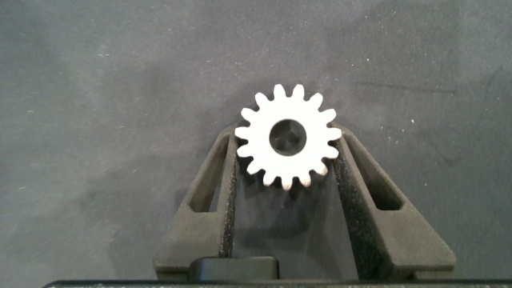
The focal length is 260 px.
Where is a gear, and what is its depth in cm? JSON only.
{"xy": [286, 108], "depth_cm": 10.7}
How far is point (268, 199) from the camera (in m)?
0.132
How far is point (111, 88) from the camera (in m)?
0.133
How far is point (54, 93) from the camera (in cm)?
13.6
